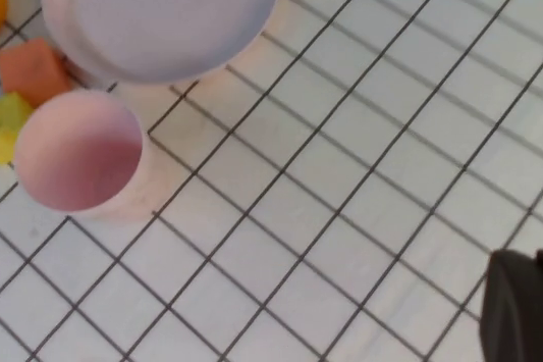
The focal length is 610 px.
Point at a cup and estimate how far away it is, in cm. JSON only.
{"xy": [77, 151], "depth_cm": 42.7}
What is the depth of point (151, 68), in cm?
50.2
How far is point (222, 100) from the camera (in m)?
0.487
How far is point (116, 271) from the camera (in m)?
0.448
